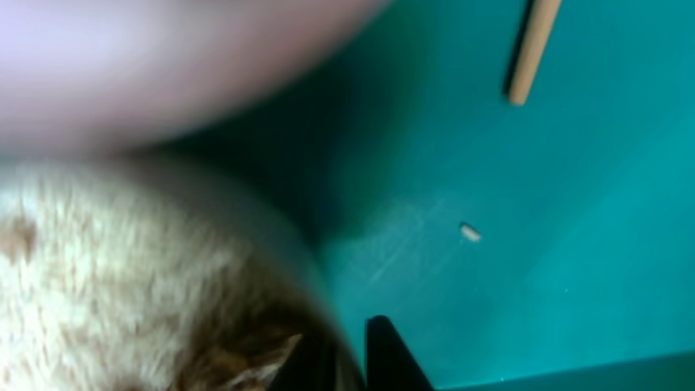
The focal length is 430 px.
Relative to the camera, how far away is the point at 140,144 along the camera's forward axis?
104 mm

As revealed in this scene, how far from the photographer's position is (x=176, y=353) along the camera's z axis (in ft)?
0.383

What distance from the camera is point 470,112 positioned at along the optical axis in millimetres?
103

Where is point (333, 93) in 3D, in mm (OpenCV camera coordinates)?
(-3, -24, 100)

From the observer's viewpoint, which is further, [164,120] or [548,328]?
[548,328]

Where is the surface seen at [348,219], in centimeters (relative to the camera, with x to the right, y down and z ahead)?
(0.0, 0.6, 11.4)

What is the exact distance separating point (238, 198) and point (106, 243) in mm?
34

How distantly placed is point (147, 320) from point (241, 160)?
1.98 inches

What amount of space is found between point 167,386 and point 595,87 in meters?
0.137

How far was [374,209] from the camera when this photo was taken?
0.113 meters

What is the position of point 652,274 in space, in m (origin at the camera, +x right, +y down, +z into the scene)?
(0.091, 0.024, 0.125)

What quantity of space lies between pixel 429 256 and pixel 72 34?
101 mm

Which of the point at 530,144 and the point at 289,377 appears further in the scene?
the point at 530,144

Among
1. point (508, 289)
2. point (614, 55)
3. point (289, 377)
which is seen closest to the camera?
point (289, 377)

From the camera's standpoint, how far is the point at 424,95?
0.330 feet

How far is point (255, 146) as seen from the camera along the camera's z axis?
0.105 meters

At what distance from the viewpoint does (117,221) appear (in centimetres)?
10.6

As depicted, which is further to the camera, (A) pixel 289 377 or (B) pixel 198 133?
(B) pixel 198 133

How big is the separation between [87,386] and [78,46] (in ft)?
0.297

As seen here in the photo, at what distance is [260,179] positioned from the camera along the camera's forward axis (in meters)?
0.109

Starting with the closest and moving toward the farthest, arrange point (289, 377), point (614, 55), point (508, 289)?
point (289, 377), point (614, 55), point (508, 289)

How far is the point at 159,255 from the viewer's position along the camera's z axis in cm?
10.9
